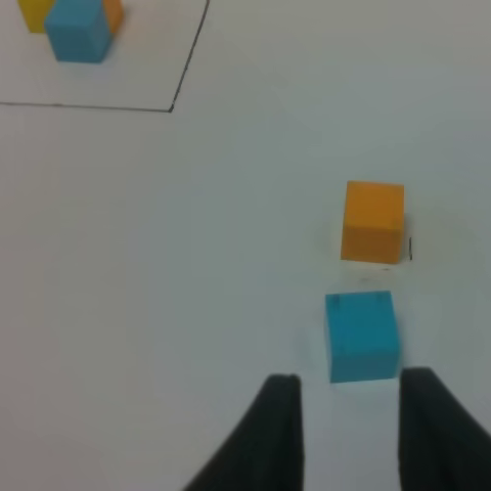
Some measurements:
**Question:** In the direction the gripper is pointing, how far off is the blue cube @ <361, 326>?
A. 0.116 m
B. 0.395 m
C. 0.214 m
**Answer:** C

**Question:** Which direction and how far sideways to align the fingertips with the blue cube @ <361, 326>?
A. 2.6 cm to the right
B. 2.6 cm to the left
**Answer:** A

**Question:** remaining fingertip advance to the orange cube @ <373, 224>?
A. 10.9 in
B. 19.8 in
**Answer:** A

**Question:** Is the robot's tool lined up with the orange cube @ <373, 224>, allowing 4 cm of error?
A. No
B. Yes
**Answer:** A

